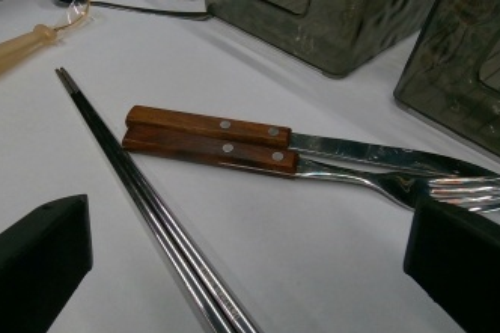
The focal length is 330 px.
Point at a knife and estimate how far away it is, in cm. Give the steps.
Location: (255, 133)
Endpoints: (128, 114), (493, 172)
Span in pixels = sqrt((493 - 128)^2 + (172 - 114)^2) = 370 px
True span: about 19.5 cm
Depth = focal length * true span / span in pixels = 330 * 19.5 / 370 = 17.4 cm
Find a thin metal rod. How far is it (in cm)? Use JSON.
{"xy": [146, 199], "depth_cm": 16.8}
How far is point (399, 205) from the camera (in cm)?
15.5
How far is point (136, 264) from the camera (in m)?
0.15
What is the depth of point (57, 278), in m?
0.07
